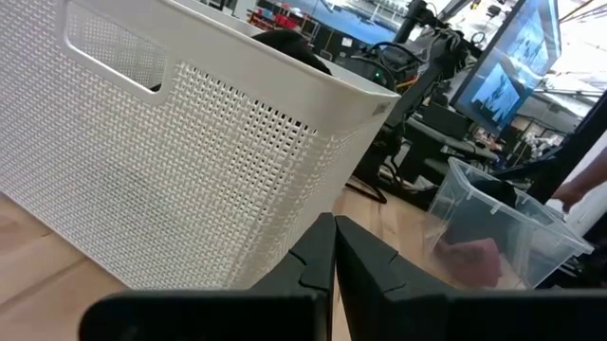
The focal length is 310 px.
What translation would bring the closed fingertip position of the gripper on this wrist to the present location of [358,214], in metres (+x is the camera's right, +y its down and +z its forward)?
(0.070, 0.044, 0.357)

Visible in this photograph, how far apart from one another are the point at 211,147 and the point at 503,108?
51.14 inches

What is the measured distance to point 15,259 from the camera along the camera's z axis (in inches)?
7.79

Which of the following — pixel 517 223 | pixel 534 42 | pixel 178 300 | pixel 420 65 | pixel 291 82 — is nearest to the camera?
pixel 178 300

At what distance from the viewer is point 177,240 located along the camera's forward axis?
0.598 ft

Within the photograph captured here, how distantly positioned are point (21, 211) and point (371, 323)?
10.71 inches

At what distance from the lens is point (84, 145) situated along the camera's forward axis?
0.591ft

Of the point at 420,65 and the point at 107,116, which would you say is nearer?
the point at 107,116

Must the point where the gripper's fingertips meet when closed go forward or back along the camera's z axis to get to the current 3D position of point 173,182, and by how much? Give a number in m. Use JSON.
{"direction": "forward", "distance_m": 0.060}

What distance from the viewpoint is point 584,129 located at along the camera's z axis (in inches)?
23.54

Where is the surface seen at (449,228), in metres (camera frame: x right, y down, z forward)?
(0.201, 0.078, 0.430)

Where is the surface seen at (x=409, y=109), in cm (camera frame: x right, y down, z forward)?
(21.9, -13.6, 65.3)

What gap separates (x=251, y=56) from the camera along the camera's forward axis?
14.2cm

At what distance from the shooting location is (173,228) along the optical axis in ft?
0.591

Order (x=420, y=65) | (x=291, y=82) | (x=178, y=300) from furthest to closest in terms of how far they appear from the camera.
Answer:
(x=420, y=65), (x=291, y=82), (x=178, y=300)

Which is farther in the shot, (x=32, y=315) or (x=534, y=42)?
(x=534, y=42)

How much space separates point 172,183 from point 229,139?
46 mm

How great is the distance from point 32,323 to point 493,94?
4.018ft

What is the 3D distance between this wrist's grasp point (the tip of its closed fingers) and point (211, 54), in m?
0.099

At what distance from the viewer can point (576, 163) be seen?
0.615m

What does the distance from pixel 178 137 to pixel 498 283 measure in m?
0.438

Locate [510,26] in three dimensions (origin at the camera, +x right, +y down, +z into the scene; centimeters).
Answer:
(57.4, -41.4, 85.3)

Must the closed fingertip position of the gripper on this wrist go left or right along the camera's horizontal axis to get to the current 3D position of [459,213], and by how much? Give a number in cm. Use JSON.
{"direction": "right", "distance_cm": 19.9}

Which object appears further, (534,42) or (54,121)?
(534,42)

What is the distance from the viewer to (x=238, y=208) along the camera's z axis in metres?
0.164

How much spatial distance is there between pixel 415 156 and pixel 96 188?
0.765 meters

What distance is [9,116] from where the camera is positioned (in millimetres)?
192
